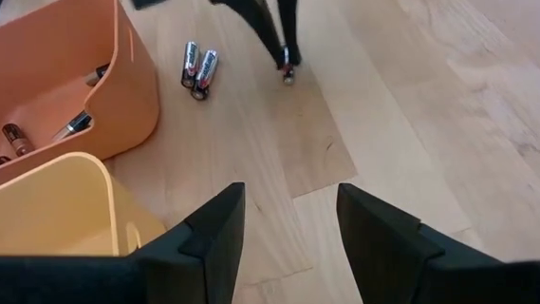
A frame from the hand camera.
which way must the orange tray located at (27, 62) travel sideways to end up centred in the photo?
Answer:
right
Is the gripper positioned right of where the battery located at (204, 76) is? Reply YES or NO.
Answer:
YES
